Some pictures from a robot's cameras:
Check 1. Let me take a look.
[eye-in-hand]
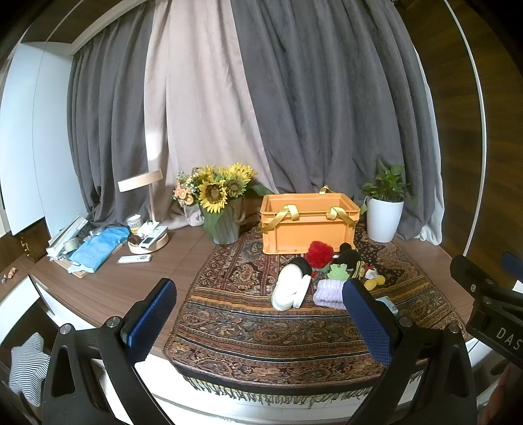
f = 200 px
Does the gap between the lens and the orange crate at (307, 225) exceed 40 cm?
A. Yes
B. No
A

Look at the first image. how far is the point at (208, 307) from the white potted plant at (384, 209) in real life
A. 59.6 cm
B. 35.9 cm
A

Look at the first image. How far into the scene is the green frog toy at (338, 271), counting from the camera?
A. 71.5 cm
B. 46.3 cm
B

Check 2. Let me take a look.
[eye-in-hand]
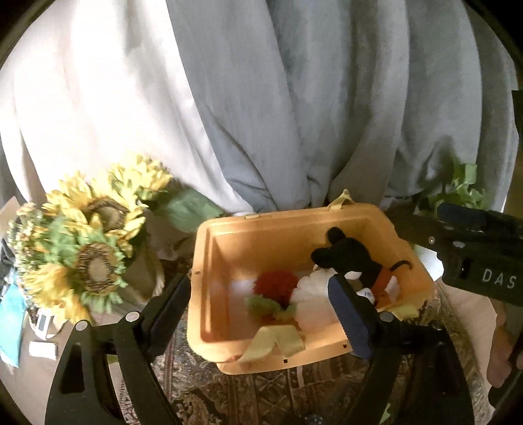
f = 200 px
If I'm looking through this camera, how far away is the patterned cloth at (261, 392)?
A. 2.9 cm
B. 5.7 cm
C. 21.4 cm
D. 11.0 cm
C

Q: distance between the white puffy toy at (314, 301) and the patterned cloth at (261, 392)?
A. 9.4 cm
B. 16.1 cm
B

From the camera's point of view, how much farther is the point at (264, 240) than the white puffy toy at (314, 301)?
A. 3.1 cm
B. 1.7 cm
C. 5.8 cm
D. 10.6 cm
C

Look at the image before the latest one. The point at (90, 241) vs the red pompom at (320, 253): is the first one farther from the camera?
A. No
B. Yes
B

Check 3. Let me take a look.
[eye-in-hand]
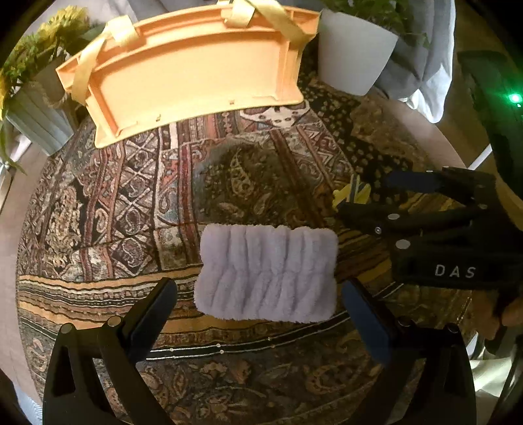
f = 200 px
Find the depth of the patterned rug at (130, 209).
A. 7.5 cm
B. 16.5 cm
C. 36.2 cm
B

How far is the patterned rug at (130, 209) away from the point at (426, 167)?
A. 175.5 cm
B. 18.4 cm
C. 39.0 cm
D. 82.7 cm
C

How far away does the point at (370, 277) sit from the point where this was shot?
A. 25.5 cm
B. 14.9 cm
B

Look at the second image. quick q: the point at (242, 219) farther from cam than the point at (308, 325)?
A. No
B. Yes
B

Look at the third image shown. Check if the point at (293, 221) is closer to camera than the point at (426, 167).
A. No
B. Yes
B

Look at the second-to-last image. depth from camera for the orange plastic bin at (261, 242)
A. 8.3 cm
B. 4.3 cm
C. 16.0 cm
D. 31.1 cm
D

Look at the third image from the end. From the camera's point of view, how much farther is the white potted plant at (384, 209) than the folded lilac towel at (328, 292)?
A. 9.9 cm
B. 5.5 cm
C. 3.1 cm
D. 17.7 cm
D

